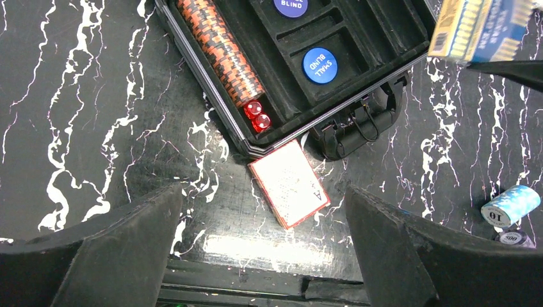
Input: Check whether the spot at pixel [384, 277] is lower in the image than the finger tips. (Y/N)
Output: Y
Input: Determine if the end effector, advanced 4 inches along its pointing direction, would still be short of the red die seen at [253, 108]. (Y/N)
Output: Y
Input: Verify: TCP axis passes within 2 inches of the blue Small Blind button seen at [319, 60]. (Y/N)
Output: N
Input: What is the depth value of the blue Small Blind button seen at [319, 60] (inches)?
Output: 14.3 inches
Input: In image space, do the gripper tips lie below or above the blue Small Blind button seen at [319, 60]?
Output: below
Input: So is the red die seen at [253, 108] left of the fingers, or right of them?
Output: left
